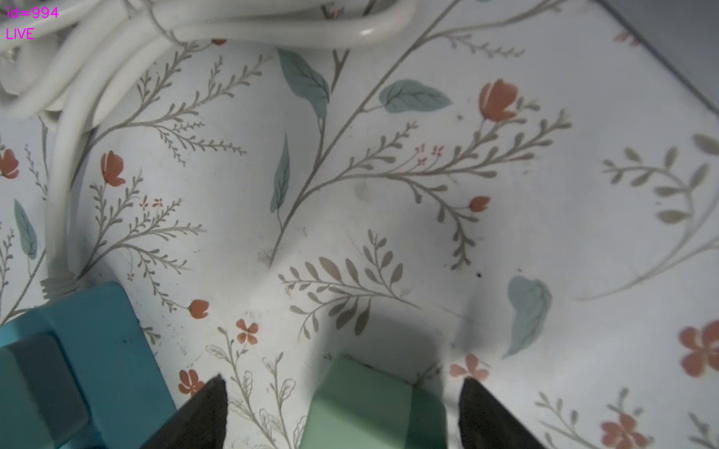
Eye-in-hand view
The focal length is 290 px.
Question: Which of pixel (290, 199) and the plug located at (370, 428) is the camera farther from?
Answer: It's pixel (290, 199).

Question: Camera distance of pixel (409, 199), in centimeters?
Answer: Close to 10.5 cm.

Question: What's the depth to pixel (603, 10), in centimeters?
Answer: Its depth is about 8.7 cm.

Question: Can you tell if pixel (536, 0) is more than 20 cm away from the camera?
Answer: no

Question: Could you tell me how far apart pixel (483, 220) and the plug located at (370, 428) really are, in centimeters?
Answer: Close to 7.4 cm.

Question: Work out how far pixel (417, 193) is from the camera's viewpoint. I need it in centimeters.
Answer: About 10.4 cm from the camera.

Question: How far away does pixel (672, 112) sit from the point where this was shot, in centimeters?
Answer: About 8.7 cm.

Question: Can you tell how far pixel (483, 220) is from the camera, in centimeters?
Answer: 10.1 cm from the camera.

